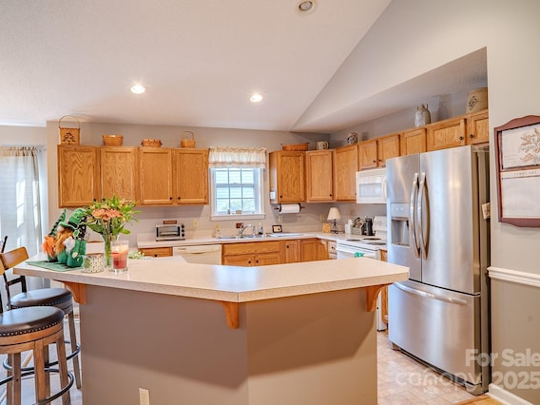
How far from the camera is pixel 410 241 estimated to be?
3180 mm

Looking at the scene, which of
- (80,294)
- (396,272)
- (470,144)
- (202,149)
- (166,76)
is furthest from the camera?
(202,149)

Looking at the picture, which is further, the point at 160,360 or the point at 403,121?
the point at 403,121

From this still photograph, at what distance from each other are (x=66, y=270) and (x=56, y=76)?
2.64 metres

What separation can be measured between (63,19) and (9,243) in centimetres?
323

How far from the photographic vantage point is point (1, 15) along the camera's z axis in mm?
2832

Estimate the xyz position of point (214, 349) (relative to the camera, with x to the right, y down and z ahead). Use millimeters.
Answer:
(-288, 757, 1774)

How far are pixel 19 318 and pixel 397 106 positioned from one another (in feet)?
13.4

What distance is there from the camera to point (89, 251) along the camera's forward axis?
2636mm

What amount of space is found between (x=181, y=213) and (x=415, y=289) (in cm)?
331

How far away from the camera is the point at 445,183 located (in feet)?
9.38

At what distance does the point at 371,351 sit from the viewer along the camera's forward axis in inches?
77.7

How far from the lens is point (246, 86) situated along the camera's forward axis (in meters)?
4.26

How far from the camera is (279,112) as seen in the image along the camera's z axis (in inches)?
195

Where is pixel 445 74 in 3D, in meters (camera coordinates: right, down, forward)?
(1.53, -1.12, 3.07)

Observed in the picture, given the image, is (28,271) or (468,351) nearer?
(28,271)

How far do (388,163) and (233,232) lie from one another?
265cm

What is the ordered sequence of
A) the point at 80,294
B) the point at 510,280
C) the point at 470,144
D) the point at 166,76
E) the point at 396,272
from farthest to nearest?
the point at 166,76 > the point at 470,144 > the point at 510,280 > the point at 80,294 > the point at 396,272

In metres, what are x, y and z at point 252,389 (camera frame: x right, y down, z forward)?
(-0.09, 0.92, 1.70)

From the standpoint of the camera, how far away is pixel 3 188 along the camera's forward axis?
4.57m

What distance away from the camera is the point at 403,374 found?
301 centimetres

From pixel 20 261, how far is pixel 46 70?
6.73 feet

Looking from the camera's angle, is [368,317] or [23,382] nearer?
[368,317]
